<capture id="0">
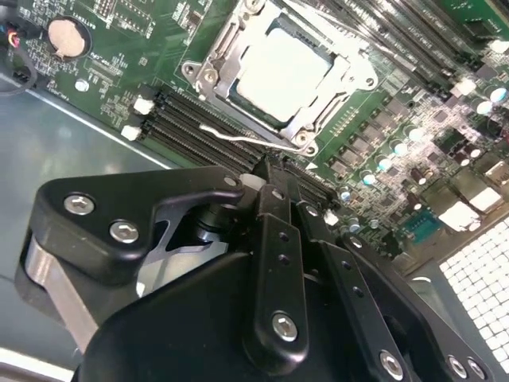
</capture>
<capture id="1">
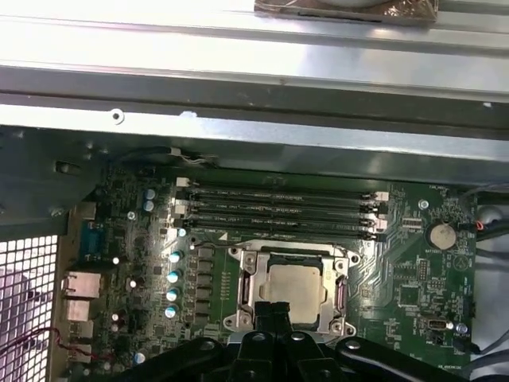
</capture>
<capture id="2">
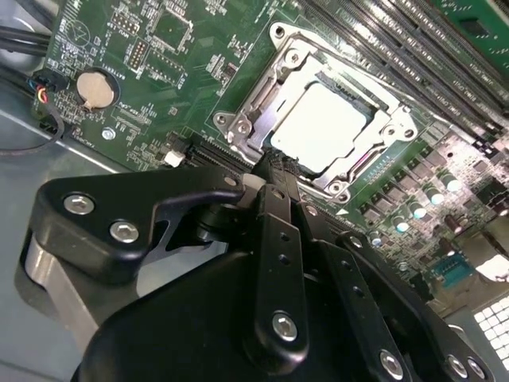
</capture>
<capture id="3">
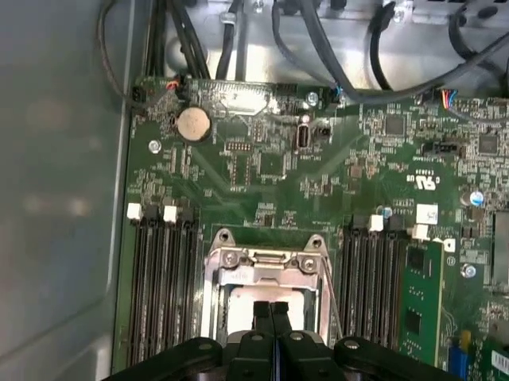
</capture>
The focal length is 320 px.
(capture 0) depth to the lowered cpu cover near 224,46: 176 mm
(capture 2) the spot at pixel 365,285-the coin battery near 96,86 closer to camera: the spot at pixel 365,285
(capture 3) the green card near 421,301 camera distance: 166 mm
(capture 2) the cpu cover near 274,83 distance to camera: 165 mm
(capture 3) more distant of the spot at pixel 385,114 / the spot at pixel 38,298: the spot at pixel 385,114
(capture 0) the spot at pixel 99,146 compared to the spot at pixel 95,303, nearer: the spot at pixel 95,303
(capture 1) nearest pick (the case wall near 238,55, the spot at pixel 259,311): the spot at pixel 259,311
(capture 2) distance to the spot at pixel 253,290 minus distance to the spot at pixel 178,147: -105 mm
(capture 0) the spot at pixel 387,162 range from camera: 210 mm
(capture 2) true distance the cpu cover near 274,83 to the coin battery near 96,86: 96 mm
